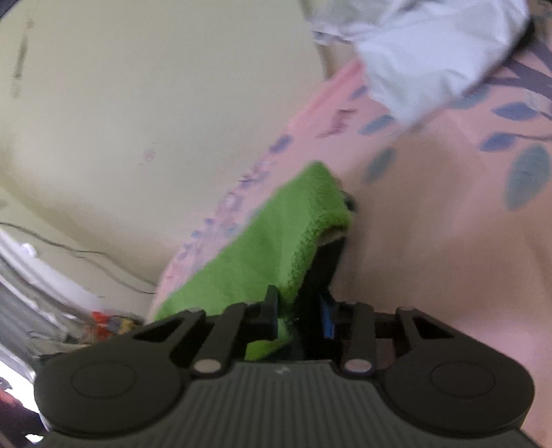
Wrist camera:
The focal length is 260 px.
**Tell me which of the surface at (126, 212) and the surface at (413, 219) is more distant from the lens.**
the surface at (126, 212)

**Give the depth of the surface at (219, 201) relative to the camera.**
60.1 centimeters

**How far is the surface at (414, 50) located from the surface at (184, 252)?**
71.4 centimeters

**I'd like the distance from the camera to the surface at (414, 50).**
15.7 centimeters

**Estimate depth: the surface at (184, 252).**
70.6 centimeters

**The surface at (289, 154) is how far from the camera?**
40.8 centimeters

